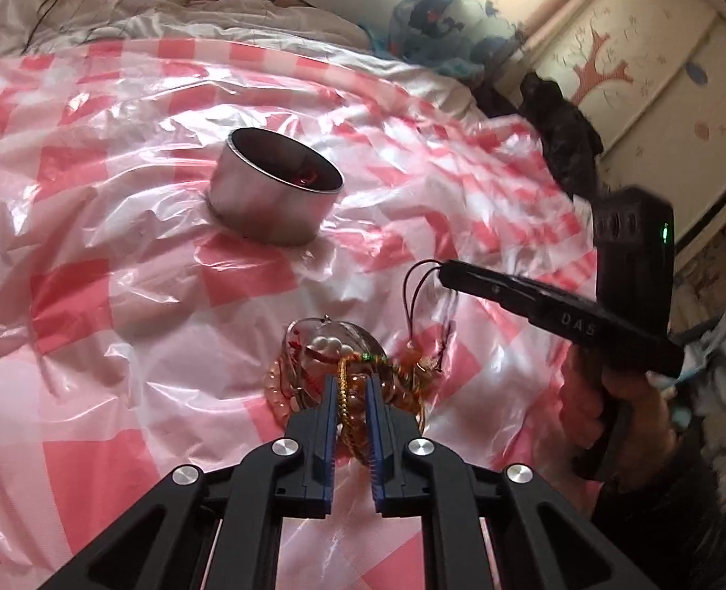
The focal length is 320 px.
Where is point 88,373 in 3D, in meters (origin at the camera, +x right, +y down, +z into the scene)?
(-0.131, 0.037, 0.110)

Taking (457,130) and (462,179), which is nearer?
(462,179)

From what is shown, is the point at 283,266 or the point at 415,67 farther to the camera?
the point at 415,67

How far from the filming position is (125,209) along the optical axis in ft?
0.513

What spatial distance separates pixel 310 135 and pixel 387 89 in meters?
0.318

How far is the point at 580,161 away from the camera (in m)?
0.781

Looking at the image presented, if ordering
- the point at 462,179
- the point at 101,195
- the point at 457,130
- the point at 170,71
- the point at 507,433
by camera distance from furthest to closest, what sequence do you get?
the point at 457,130, the point at 462,179, the point at 170,71, the point at 507,433, the point at 101,195

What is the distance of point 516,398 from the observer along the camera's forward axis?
0.221 metres

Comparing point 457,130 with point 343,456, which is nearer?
point 343,456

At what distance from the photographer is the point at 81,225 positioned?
131 millimetres

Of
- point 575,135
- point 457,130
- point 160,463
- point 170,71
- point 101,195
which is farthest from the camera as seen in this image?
point 575,135

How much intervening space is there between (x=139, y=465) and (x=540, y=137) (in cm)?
106.7

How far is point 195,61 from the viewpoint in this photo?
320mm

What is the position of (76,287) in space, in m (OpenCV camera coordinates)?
(-0.156, -0.005, 0.126)

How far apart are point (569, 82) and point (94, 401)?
6.569 ft

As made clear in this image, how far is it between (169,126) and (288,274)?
7.27 inches

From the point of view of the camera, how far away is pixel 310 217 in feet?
0.725

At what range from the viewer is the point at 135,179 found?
170mm

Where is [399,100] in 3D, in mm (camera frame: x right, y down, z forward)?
(80, -404, 585)

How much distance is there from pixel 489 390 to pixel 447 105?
2.764 feet

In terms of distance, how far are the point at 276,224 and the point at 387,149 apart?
29.7cm

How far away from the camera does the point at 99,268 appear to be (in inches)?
5.43

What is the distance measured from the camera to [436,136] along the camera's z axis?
633 mm
